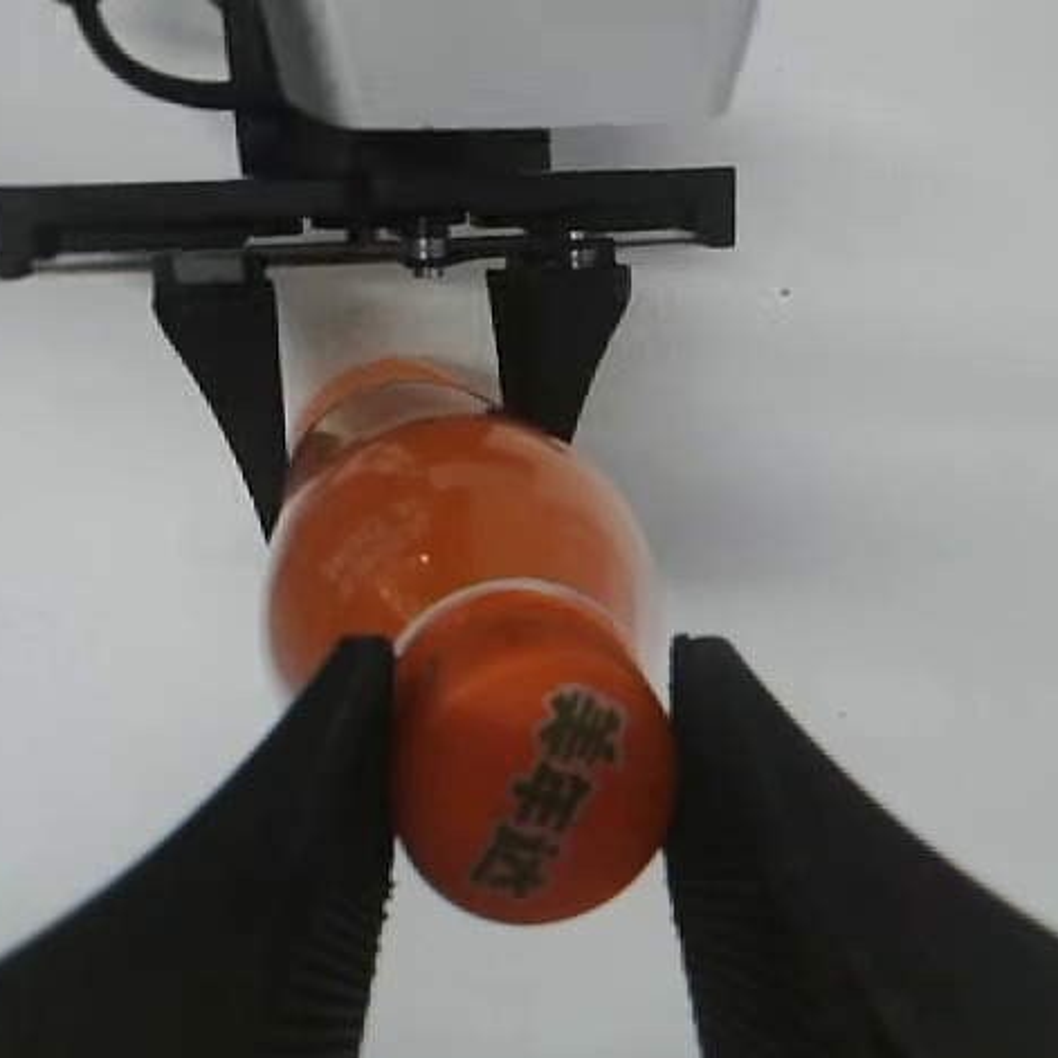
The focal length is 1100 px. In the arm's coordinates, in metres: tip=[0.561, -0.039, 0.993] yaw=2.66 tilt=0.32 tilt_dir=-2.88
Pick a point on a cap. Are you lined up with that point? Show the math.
Cap: pixel (535, 785)
Spot straight below the gripper: (536, 730)
Offset right in the image ≈ -0.005 m
Offset up in the image ≈ 0.002 m
Image right, in the arm's axes = (cos(yaw), sin(yaw)) = (cos(2.66), sin(2.66)) = (-0.886, 0.463)
Image up, in the arm's axes = (-sin(yaw), cos(yaw)) = (-0.463, -0.886)
Move = offset right × image right + offset up × image up = -0.005 × (-0.886, 0.463) + 0.002 × (-0.463, -0.886) = (0.004, -0.004) m
New position = tip + move = (0.561, -0.039) + (0.004, -0.004) = (0.565, -0.043) m
Length of the move = √(0.004² + (-0.004)²) = 0.006 m
Lined up (within 0.02 m)? 0.006 < 0.02, so yes
